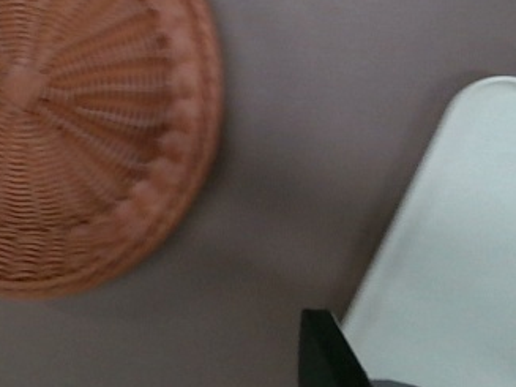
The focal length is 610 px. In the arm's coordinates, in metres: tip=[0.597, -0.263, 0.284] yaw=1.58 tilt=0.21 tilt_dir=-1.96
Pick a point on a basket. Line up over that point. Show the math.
Basket: at (21, 78)
Spot straight below the gripper: (226, 159)
Gap right in the picture ≈ -0.149 m
Gap up in the picture ≈ 0.059 m
Picture right, in the arm's axes = (cos(yaw), sin(yaw)) = (cos(1.58), sin(1.58)) = (-0.009, 1.000)
Picture up, in the arm's axes = (-sin(yaw), cos(yaw)) = (-1.000, -0.009)
Move = gap right × picture right + gap up × picture up = -0.149 × (-0.009, 1.000) + 0.059 × (-1.000, -0.009) = (-0.058, -0.150) m
New position = tip + move = (0.597, -0.263) + (-0.058, -0.150) = (0.539, -0.413) m
Distance to move = √((-0.058)² + (-0.150)²) = 0.161 m
Lined up already (within 0.02 m)? 0.161 ≥ 0.02, so no
